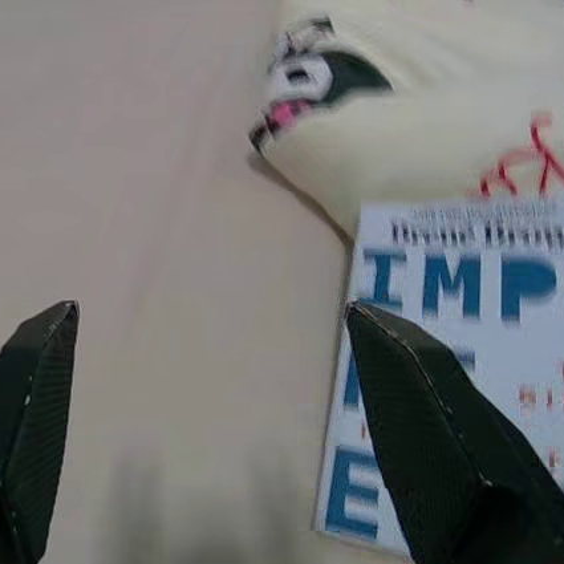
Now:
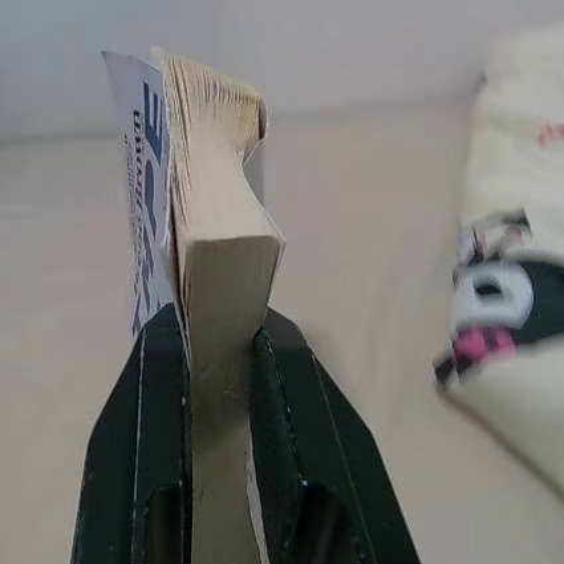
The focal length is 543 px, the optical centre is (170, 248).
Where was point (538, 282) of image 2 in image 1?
[335, 66]
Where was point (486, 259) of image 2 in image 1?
[297, 52]
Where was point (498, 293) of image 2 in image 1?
[304, 76]
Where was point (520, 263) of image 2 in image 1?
[322, 54]
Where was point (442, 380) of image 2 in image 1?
[256, 143]
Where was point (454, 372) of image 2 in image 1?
[267, 133]
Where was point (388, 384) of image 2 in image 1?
[208, 158]
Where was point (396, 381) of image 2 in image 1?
[215, 156]
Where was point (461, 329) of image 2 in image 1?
[272, 104]
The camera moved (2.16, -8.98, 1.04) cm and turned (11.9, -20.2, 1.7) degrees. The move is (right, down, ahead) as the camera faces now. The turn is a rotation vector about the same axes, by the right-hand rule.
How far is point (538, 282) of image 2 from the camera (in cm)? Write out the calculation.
Same point in image 1: (335, 66)
Lens distortion: small
With the camera's turn undone = (335, 66) rotated by (-11.9, 20.2, -1.7) degrees = (559, 155)
Shift in y = 155 - 282 = -127 px
Pixels from centre = 155 - 248 = -93 px
Depth = (focal length * move down - pixels from centre * move ahead) / shift = (543 * (-8.98) - (-93) * 1.04) / (-127) = (-4876.14 - (-96.72)) / (-127) = -4779.42 / (-127) = 37.6 cm
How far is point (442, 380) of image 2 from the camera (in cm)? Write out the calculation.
Same point in image 1: (256, 143)
Lens distortion: small
With the camera's turn undone = (256, 143) rotated by (-11.9, 20.2, -1.7) degrees = (468, 246)
Shift in y = 246 - 380 = -134 px
Pixels from centre = 246 - 248 = -2 px
Depth = (focal length * move down - pixels from centre * move ahead) / shift = (543 * (-8.98) - (-2) * 1.04) / (-134) = (-4876.14 - (-2.08)) / (-134) = -4874.06 / (-134) = 36.4 cm
